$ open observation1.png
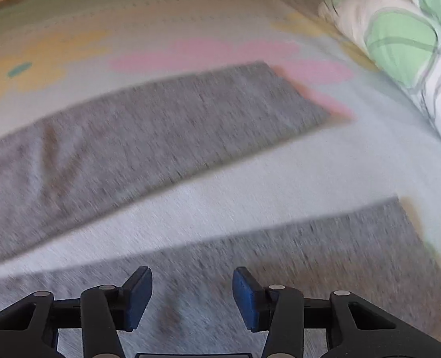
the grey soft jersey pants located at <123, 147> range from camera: 25.0 centimeters.
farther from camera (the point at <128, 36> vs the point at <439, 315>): The point at <128, 36>.
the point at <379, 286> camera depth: 16.7 centimeters.
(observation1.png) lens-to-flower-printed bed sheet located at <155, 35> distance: 42.9 centimeters.
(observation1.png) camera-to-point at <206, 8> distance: 51.9 centimeters.
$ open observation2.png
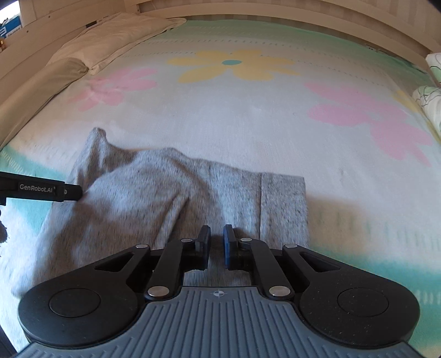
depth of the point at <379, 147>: 29.1 centimeters.
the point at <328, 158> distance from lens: 28.1 centimeters.
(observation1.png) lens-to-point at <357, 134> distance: 27.0 centimeters.
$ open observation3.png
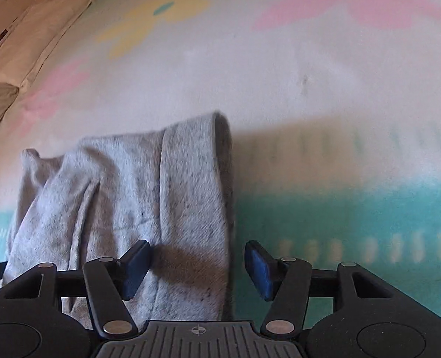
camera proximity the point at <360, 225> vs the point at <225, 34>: The point at <360, 225>.
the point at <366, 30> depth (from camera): 26.2 centimeters.
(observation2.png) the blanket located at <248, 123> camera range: 33.4 centimeters.
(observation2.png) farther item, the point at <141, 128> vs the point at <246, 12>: The point at <246, 12>.
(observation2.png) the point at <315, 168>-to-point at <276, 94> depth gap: 12.4 centimeters.
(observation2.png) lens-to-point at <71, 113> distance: 42.5 centimeters.
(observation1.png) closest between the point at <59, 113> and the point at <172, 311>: The point at <172, 311>.
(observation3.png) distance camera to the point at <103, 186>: 18.2 centimeters.
